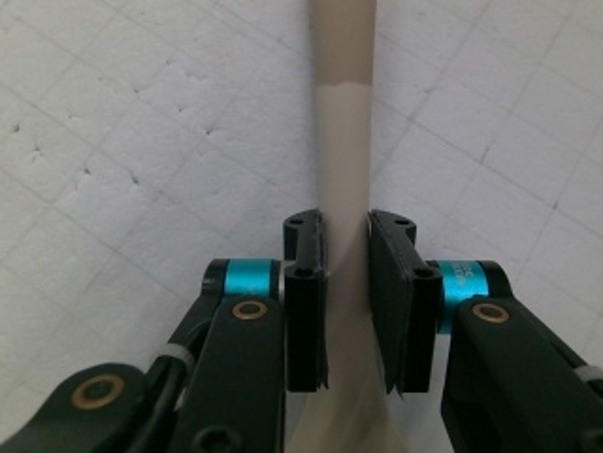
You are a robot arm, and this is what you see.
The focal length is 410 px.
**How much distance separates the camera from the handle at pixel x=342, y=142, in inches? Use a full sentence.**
Looking through the camera, the handle at pixel x=342, y=142 is about 3.9 inches away.

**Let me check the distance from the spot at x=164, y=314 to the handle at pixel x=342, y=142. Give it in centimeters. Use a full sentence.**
The spot at x=164, y=314 and the handle at pixel x=342, y=142 are 6.5 centimeters apart.

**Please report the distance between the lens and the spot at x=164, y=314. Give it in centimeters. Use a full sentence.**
Measured from the camera, the spot at x=164, y=314 is 11.0 centimeters away.

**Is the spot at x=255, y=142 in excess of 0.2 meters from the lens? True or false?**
false

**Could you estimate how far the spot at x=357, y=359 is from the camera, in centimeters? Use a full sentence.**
The distance between the lens and the spot at x=357, y=359 is 9.2 centimeters.

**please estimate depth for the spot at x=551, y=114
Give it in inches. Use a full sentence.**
From where the picture was taken, the spot at x=551, y=114 is about 4.8 inches away.

